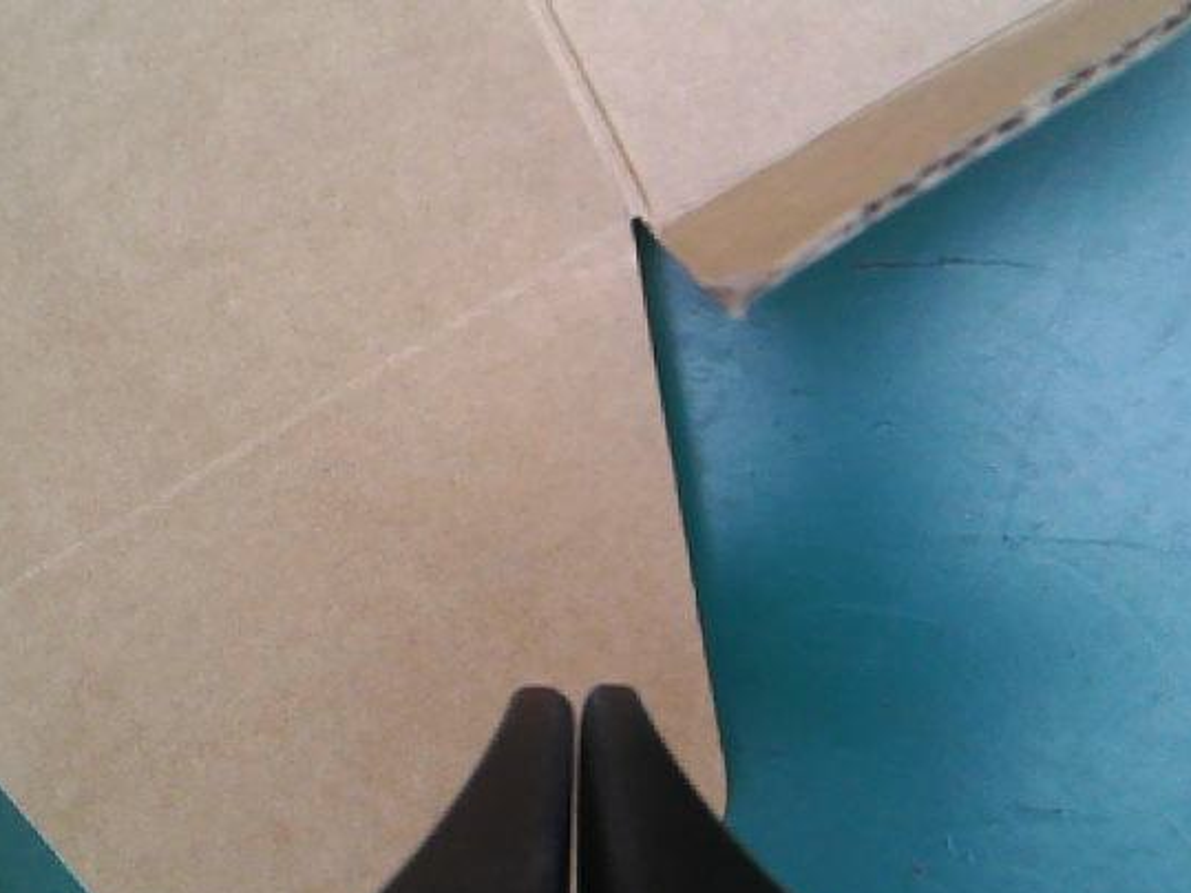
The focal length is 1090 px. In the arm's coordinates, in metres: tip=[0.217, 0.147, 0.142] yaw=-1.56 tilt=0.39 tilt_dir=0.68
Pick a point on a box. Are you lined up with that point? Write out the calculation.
Box: at (253, 398)
Where the gripper would land: (655, 654)
Gap right in the picture ≈ -0.074 m
Gap up in the picture ≈ 0.041 m
Picture right, in the arm's axes = (cos(yaw), sin(yaw)) = (cos(-1.56), sin(-1.56)) = (0.011, -1.000)
Picture up, in the arm's axes = (-sin(yaw), cos(yaw)) = (1.000, 0.011)
Move = gap right · picture right + gap up · picture up = -0.074 · (0.011, -1.000) + 0.041 · (1.000, 0.011) = (0.040, 0.074) m
Goal = tip + move = (0.217, 0.147) + (0.040, 0.074) = (0.257, 0.221) m
Distance to move = √(0.040² + 0.074²) = 0.084 m
Lined up (within 0.02 m)? 0.084 ≥ 0.02, so no
